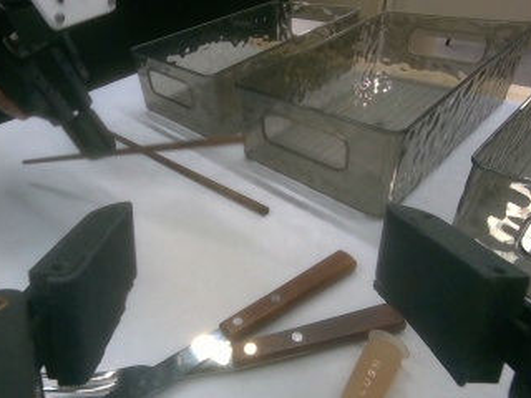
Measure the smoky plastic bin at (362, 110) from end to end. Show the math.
True size ~ 26.7 cm
Opposite edges: (270, 166), (525, 46)
Size in pixels = sqrt((525 - 270)**2 + (166 - 46)**2) = 282 px
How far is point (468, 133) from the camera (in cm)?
33.6
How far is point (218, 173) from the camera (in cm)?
34.8
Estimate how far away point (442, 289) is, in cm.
7.6
